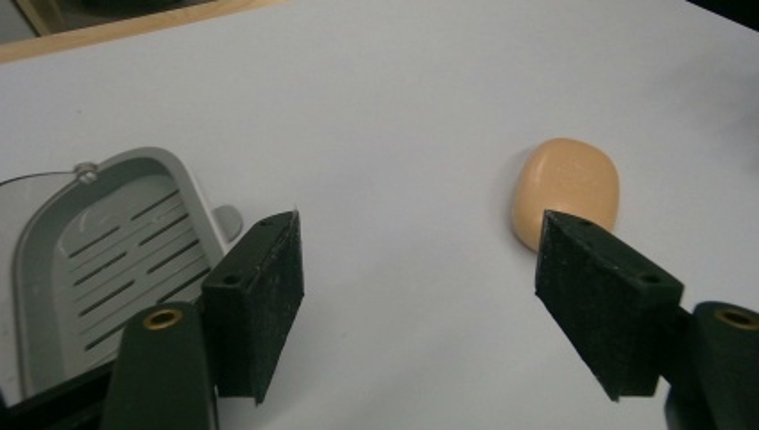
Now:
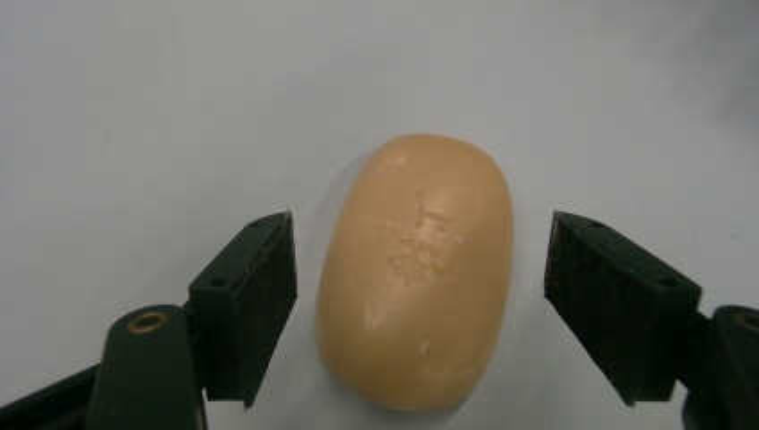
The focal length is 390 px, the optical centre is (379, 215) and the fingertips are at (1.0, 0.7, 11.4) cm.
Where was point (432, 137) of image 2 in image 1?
[572, 141]
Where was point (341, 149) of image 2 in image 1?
[509, 145]
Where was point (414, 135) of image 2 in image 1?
[563, 138]
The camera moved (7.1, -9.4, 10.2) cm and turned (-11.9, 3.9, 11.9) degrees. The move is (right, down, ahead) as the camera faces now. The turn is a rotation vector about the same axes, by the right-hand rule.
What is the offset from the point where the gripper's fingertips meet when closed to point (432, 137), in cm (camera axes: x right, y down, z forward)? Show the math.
Match in image 1: (572, 141)
Lens distortion: small
Without the rotation = (572, 141) rotated by (11.9, -3.9, -11.9) degrees = (524, 18)
Parallax in y = 18 − 137 = -119 px
Pixels from centre = 18 − 215 = -197 px
Depth = (focal length × move down − pixels from centre × move ahead) ÷ parallax = (390 × (-9.4) − (-197) × 10.2) ÷ (-119) = (-3666 − (-2009.4)) ÷ (-119) = -1656.6 ÷ (-119) = 13.9 cm
Right of the camera = (x − centre x) × depth ÷ focal length = (432 − 379) × 13.9 ÷ 390 = 1.9 cm
Down from the camera = (y − centre y) × depth ÷ focal length = (137 − 215) × 13.9 ÷ 390 = -2.8 cm
From the fingertips = (right, down, depth) − fingertips = (1.9, -2.8, 13.9) − (1.0, 0.7, 11.4) = (0.9, -3.5, 2.5) cm
Is that point where the fingertips would close? no
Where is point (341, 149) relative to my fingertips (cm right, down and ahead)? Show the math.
Match in image 1: (509, 145)
Lens distortion: small
Without the rotation = (509, 145) rotated by (11.9, -3.9, -11.9) degrees = (461, 35)
Parallax in x = 461 − 341 = 120 px
Pixels from centre = 461 − 379 = 82 px
Depth = (focal length × move right − pixels from centre × move ahead) ÷ parallax = (390 × 7.1 − 82 × 10.2) ÷ 120 = (2769 − 836.4) ÷ 120 = 1932.6 ÷ 120 = 16.1 cm
Right of the camera = (x − centre x) × depth ÷ focal length = (341 − 379) × 16.1 ÷ 390 = -1.6 cm
Down from the camera = (y − centre y) × depth ÷ focal length = (149 − 215) × 16.1 ÷ 390 = -2.7 cm
From the fingertips = (right, down, depth) − fingertips = (-1.6, -2.7, 16.1) − (1.0, 0.7, 11.4) = (-2.6, -3.4, 4.7) cm
Is that point where the fingertips would close? no
